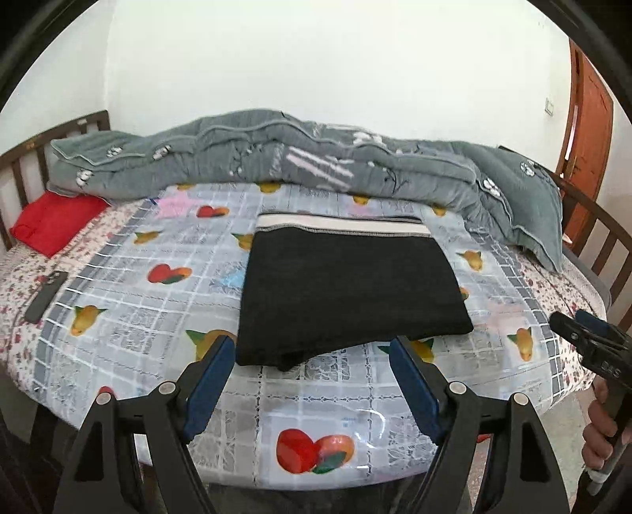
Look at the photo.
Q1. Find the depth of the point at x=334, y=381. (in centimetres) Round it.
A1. 25

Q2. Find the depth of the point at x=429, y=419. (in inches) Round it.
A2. 3

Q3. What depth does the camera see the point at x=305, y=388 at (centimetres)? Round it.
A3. 25

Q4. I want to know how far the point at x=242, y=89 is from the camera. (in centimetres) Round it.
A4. 67

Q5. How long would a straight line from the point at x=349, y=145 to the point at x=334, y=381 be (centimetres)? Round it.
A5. 58

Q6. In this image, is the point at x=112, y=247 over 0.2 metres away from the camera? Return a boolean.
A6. true

